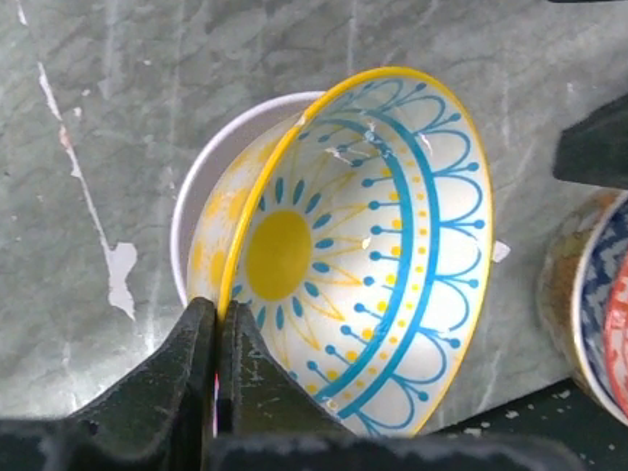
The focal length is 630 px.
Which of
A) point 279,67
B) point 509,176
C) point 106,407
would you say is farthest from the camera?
point 509,176

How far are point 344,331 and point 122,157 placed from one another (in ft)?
0.396

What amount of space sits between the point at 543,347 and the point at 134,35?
0.791 ft

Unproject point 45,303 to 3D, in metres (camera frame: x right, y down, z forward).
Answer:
(-0.116, 0.029, 0.259)

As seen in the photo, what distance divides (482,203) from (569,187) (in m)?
0.115

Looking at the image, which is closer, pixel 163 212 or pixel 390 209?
pixel 390 209

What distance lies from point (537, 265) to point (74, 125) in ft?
0.737

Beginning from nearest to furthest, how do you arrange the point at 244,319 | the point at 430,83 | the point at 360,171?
the point at 244,319, the point at 430,83, the point at 360,171

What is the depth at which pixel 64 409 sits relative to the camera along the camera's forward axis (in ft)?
0.868

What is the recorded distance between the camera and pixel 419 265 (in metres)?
0.229

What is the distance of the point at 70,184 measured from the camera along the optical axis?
25.8cm

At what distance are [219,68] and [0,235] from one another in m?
0.118

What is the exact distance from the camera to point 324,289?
224mm

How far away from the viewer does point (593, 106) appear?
1.029ft

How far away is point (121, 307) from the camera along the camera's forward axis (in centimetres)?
26.7

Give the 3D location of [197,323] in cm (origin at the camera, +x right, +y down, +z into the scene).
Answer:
(-2.3, 1.7, 11.9)

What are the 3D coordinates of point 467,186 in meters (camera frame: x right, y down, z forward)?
(0.051, -0.017, 0.218)

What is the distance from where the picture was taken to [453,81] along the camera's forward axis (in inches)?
11.64

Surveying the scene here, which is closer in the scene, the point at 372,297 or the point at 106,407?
the point at 106,407

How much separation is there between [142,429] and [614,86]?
0.307 metres

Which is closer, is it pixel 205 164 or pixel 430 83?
pixel 430 83

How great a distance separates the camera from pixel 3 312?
0.255 meters

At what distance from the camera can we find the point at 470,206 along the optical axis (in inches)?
8.70
